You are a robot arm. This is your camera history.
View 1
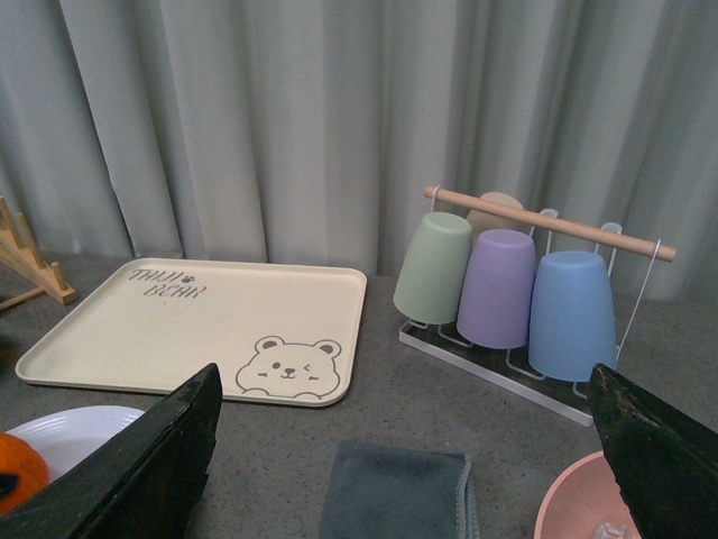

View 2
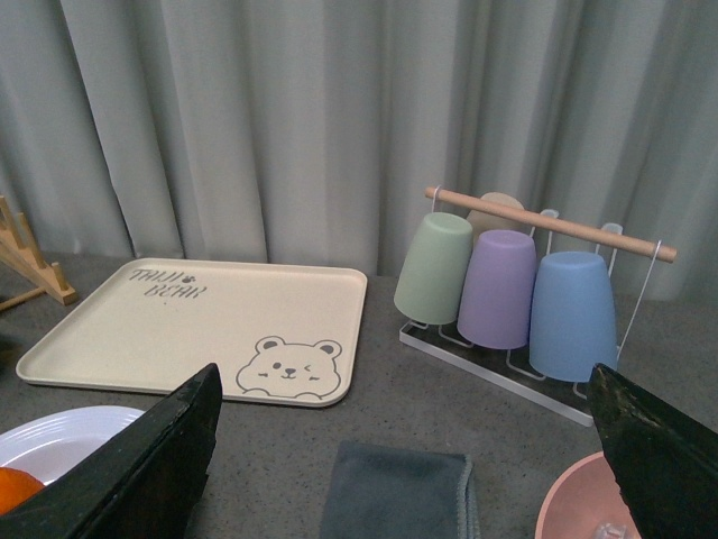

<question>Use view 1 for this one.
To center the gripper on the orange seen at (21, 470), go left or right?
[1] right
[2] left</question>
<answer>[2]</answer>
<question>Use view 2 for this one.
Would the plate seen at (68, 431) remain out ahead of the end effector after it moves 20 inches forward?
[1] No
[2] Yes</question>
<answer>[1]</answer>
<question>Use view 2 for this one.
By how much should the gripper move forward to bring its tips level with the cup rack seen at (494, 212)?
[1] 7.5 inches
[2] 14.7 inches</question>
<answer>[2]</answer>
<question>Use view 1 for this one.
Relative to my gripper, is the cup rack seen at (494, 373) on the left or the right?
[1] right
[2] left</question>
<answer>[1]</answer>
